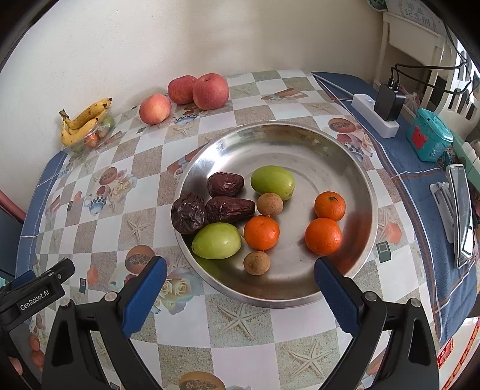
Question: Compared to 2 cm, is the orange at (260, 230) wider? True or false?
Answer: True.

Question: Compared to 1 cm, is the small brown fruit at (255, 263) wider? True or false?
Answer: True.

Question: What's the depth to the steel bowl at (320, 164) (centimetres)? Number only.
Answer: 23.7

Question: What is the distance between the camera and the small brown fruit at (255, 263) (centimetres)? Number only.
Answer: 17.4

